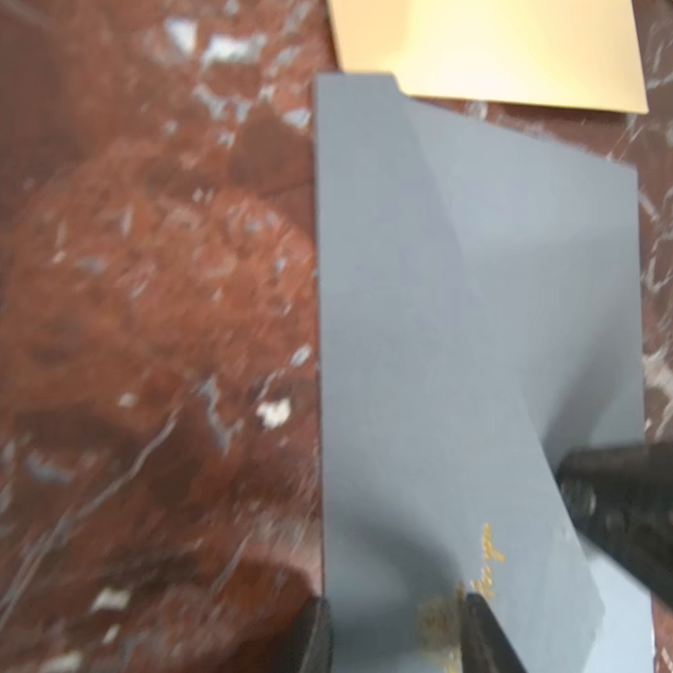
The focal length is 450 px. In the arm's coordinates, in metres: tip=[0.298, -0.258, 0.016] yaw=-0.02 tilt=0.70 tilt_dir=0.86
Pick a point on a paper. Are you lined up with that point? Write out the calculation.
Paper: pixel (494, 33)
Where the gripper would land, going straight down: (377, 602)
Error right in the picture ≈ 0.035 m
Error up in the picture ≈ 0.138 m
Picture right, in the arm's axes = (cos(yaw), sin(yaw)) = (cos(-0.02), sin(-0.02)) = (1.000, -0.020)
Picture up, in the arm's axes = (-sin(yaw), cos(yaw)) = (0.020, 1.000)
Move = error right × picture right + error up × picture up = 0.035 × (1.000, -0.020) + 0.138 × (0.020, 1.000) = (0.038, 0.137) m
Goal = tip + move = (0.298, -0.258) + (0.038, 0.137) = (0.336, -0.121) m
Distance to move = √(0.038² + 0.137²) = 0.142 m
Lined up (within 0.02 m)? 0.142 ≥ 0.02, so no
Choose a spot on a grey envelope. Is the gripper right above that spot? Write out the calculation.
Grey envelope: pixel (436, 186)
Where the gripper would land, going straight down: (377, 602)
Error right in the picture ≈ 0.016 m
Error up in the picture ≈ 0.093 m
Picture right, in the arm's axes = (cos(yaw), sin(yaw)) = (cos(-0.02), sin(-0.02)) = (1.000, -0.020)
Picture up, in the arm's axes = (-sin(yaw), cos(yaw)) = (0.020, 1.000)
Move = error right × picture right + error up × picture up = 0.016 × (1.000, -0.020) + 0.093 × (0.020, 1.000) = (0.018, 0.093) m
Goal = tip + move = (0.298, -0.258) + (0.018, 0.093) = (0.316, -0.165) m
Distance to move = √(0.018² + 0.093²) = 0.095 m
Lined up (within 0.02 m)? 0.095 ≥ 0.02, so no
